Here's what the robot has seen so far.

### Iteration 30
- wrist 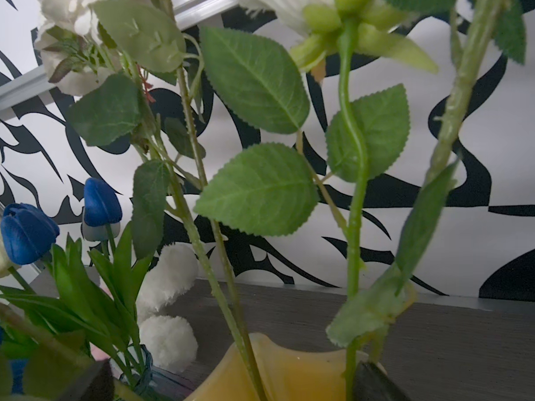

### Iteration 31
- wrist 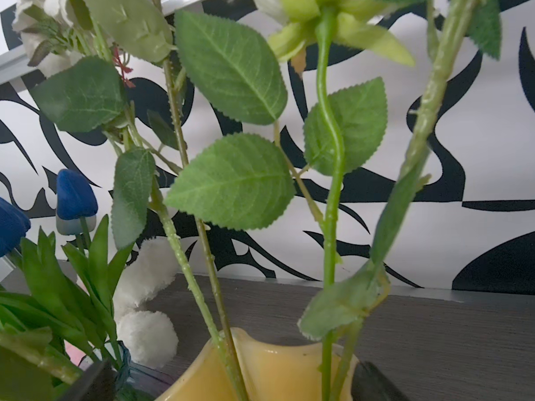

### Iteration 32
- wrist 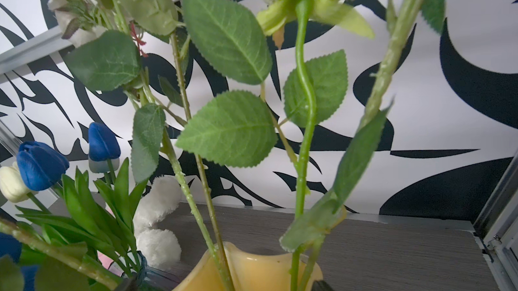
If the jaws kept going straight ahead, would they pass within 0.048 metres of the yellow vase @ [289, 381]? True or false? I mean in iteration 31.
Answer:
False.
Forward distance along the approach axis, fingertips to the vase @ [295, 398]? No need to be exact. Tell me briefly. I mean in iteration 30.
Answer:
About 0.05 metres.
